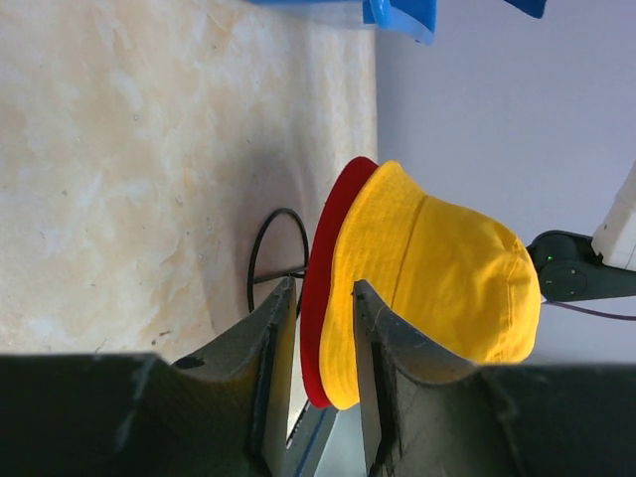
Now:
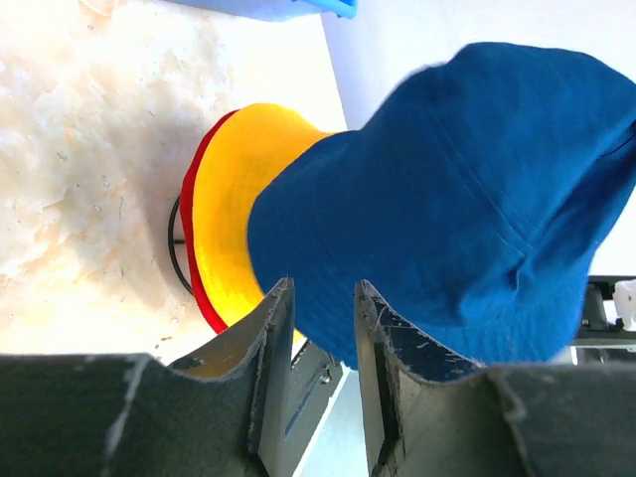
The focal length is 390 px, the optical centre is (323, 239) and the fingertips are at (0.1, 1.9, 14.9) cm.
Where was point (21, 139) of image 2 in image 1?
[149, 188]
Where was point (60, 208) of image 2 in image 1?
[172, 261]
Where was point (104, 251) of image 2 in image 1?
[201, 303]
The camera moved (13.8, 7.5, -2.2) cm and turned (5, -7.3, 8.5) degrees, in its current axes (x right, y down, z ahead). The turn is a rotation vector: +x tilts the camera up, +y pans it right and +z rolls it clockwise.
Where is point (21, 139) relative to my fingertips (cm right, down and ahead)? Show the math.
Same point in image 1: (149, 188)
Lens distortion: small
Corrected for the turn = (149, 188) rotated by (-5, 7.3, -8.5) degrees = (203, 245)
Shift in x = 203 - 21 = 182 px
Pixels from centre = 203 - 323 = -120 px
Depth = (focal length * move right - pixels from centre * move ahead) / shift = (390 * 13.8 - (-120) * (-2.2)) / 182 = (5382 - 264) / 182 = 5118 / 182 = 28.1 cm
Right of the camera: about -22.1 cm
Down from the camera: about -7.3 cm
From the fingertips = (right, down, depth) - fingertips = (-22.1, -7.3, 28.1) - (0.1, 1.9, 14.9) = (-22.2, -9.2, 13.2) cm
Would closing now pinch that exact spot? no
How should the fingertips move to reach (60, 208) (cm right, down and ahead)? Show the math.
Same point in image 1: (172, 261)
Lens distortion: small
Corrected for the turn = (172, 261) rotated by (-5, 7.3, -8.5) degrees = (232, 312)
Shift in x = 232 - 60 = 172 px
Pixels from centre = 232 - 323 = -91 px
Depth = (focal length * move right - pixels from centre * move ahead) / shift = (390 * 13.8 - (-91) * (-2.2)) / 172 = (5382 - 200.2) / 172 = 5181.8 / 172 = 30.1 cm
Right of the camera: about -20.6 cm
Down from the camera: about -2.4 cm
From the fingertips = (right, down, depth) - fingertips = (-20.6, -2.4, 30.1) - (0.1, 1.9, 14.9) = (-20.7, -4.3, 15.2) cm
Would closing now pinch that exact spot? no
